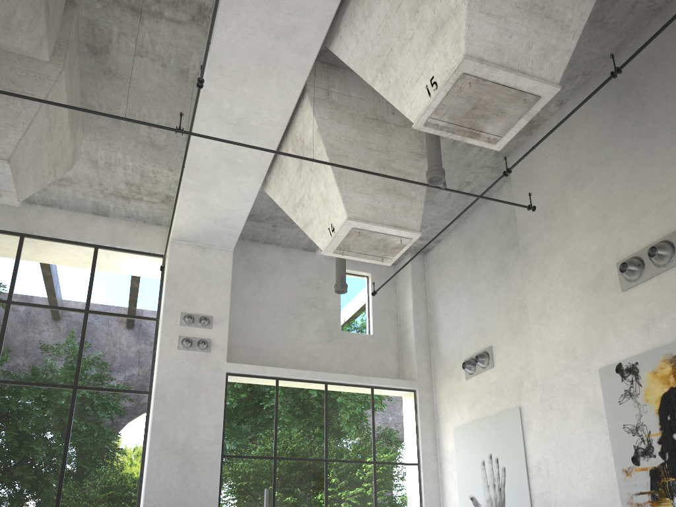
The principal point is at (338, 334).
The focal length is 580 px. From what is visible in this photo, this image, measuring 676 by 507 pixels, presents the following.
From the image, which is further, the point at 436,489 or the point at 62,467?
the point at 436,489

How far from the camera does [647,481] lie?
7567mm

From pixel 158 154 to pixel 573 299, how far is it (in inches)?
317

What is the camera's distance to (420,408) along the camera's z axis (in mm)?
13691

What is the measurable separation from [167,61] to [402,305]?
8.26 m

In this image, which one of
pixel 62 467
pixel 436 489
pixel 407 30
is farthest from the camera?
pixel 436 489

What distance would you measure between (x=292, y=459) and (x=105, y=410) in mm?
16851

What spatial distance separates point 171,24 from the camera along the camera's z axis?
8422 mm

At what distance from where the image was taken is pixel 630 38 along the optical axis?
344 inches

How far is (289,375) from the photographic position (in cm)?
1278

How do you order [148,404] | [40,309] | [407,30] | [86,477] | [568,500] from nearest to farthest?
[407,30] < [568,500] < [148,404] < [86,477] < [40,309]

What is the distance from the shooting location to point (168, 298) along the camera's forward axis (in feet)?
40.6

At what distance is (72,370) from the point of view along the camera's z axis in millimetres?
26277

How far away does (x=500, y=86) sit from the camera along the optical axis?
6.05 metres

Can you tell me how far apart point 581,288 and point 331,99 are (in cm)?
487

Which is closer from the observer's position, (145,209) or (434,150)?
(434,150)

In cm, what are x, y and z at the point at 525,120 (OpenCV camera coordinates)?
(212, -242, 655)

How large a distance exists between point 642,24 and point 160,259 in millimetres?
24465

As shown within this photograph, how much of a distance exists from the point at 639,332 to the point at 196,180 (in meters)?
7.85

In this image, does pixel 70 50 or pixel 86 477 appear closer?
pixel 70 50

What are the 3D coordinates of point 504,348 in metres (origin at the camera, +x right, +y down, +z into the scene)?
(3.31, 0.28, 11.56)

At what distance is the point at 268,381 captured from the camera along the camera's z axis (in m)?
28.2

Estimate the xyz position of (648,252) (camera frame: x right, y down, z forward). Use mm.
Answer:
(4144, -1089, 7737)
